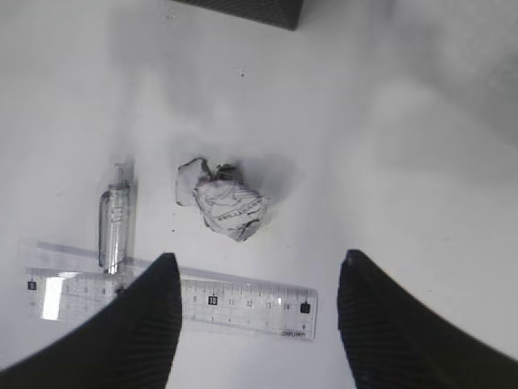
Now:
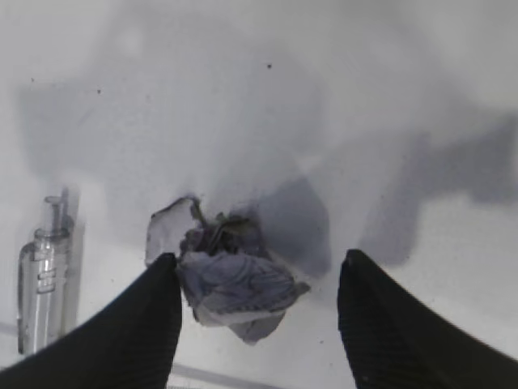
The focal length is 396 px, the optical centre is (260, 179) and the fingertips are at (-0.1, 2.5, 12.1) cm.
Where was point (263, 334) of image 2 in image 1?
[247, 236]
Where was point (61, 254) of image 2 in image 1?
[125, 198]
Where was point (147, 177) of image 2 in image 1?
[175, 146]
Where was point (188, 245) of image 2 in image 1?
[200, 183]
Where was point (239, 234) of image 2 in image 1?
[230, 174]
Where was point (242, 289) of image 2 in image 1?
[230, 200]
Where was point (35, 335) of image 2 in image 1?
[110, 250]
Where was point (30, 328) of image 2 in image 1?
[106, 247]
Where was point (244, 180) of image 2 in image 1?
[232, 145]
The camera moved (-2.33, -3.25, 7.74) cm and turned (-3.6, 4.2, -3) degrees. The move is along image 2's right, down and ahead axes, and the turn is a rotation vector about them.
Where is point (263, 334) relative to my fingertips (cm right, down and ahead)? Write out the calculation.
In image 1: (247, 236)
Lens distortion: small
Corrected for the turn = (247, 236) rotated by (3.6, -4.2, 3) degrees = (216, 210)
Disparity in y = 210 - 334 = -124 px
Pixels from centre = 210 - 179 = 31 px
Depth = (focal length × move down - pixels from centre × move ahead) / disparity = (396 × (-3.25) - 31 × 7.74) / (-124) = (-1287 - 239.94) / (-124) = -1526.94 / (-124) = 12.3 cm
Right of the camera = (x - centre x) × depth / focal length = (263 - 260) × 12.3 / 396 = 0.1 cm
Down from the camera = (y - centre y) × depth / focal length = (334 - 179) × 12.3 / 396 = 4.8 cm
From the fingertips = (right, down, depth) - fingertips = (0.1, 4.8, 12.3) - (-0.1, 2.5, 12.1) = (0.2, 2.3, 0.2) cm
Between the fingers? no
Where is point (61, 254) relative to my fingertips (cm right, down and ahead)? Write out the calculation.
In image 1: (125, 198)
Lens distortion: small
Corrected for the turn = (125, 198) rotated by (3.6, -4.2, 3) degrees = (92, 165)
Disparity in y = 165 - 254 = -89 px
Pixels from centre = 165 - 179 = -14 px
Depth = (focal length × move down - pixels from centre × move ahead) / disparity = (396 × (-3.25) - (-14) × 7.74) / (-89) = (-1287 - (-108.36)) / (-89) = -1178.64 / (-89) = 13.2 cm
Right of the camera = (x - centre x) × depth / focal length = (61 - 260) × 13.2 / 396 = -6.6 cm
Down from the camera = (y - centre y) × depth / focal length = (254 - 179) × 13.2 / 396 = 2.5 cm
From the fingertips = (right, down, depth) - fingertips = (-6.6, 2.5, 13.2) - (-0.1, 2.5, 12.1) = (-6.5, 0.0, 1.1) cm
Between the fingers? no
